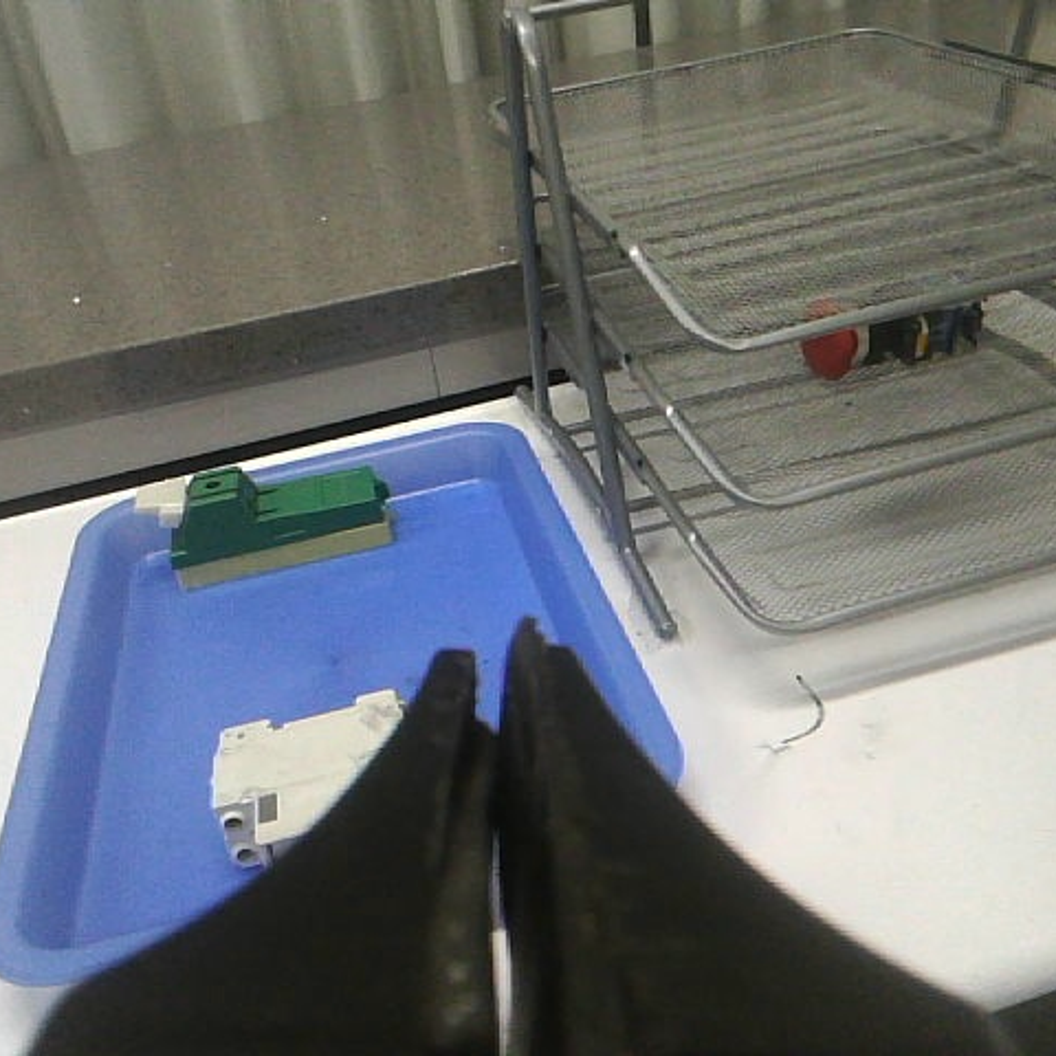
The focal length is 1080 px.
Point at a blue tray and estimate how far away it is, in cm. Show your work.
Location: (113, 859)
Edges: (18, 768), (592, 576)
Size in pixels = √((592 − 18)² + (768 − 576)²) = 605 px
Physical size ≈ 26.0 cm
Distance from the camera = focal length × physical size ÷ size in pixels = 1080 × 26.0 ÷ 605 = 46.4 cm
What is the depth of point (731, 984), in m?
0.061
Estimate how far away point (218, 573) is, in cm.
59.3
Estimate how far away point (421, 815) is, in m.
0.082
